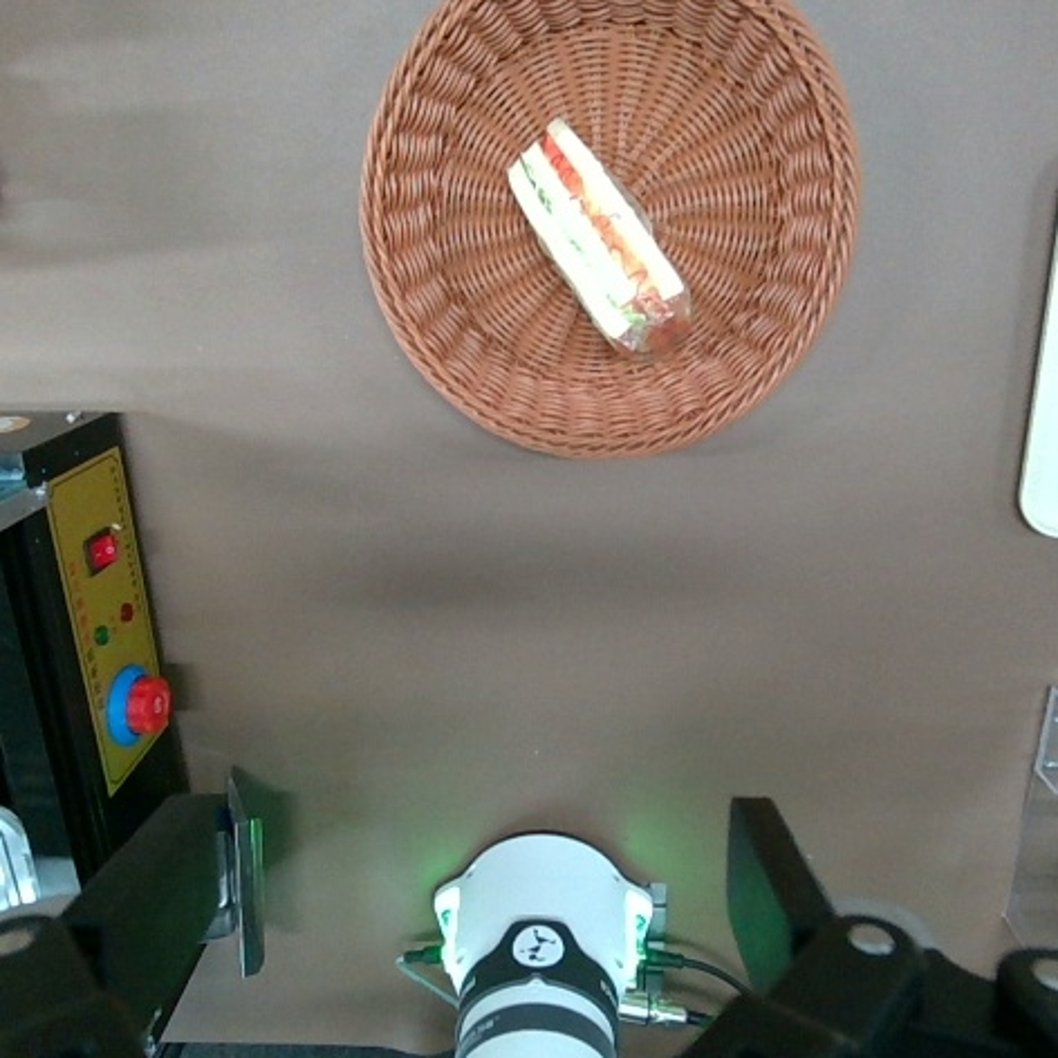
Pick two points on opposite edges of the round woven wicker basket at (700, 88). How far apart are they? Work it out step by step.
True span: about 29.0 cm
Opposite edges: (362, 219), (855, 219)
Span in the image = 855 - 362 = 493 px
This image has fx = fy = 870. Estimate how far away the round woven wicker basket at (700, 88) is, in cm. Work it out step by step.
Depth = focal length * true span / span in the image = 870 * 29.0 / 493 = 51.2 cm
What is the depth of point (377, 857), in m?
0.750
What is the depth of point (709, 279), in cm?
56.0
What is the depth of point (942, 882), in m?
0.732
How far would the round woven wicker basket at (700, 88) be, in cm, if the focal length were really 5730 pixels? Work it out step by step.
Depth = focal length * true span / span in the image = 5730 * 29.0 / 493 = 337.1 cm
